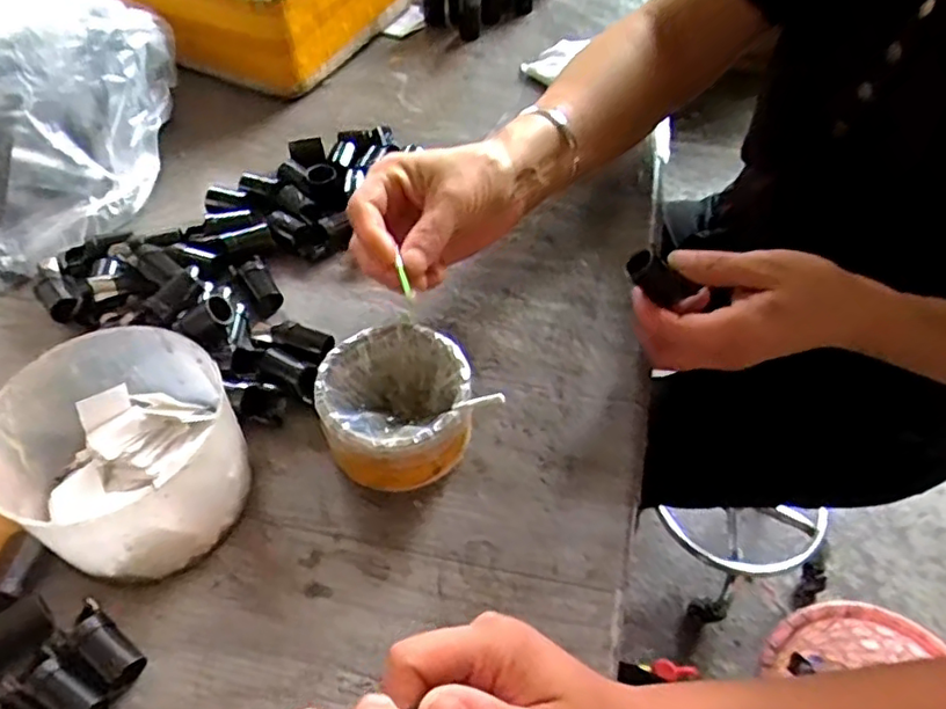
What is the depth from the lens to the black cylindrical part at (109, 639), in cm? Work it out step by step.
Edges: (78, 616), (135, 680)
Physical size across the view ≈ 4.2 cm
Size in pixels = √((135 − 78)² + (680 − 616)²) = 86 px
Focal length ≈ 700 px
Depth = focal length × physical size / size in pixels = 700 × 4.2 / 86 = 34.2 cm
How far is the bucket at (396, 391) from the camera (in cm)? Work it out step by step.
Edges: (396, 322), (395, 492)
Physical size across the view ≈ 10.1 cm
Size in pixels = √((396 − 395)² + (492 − 322)²) = 170 px
Depth = focal length × physical size / size in pixels = 700 × 10.1 / 170 = 41.6 cm
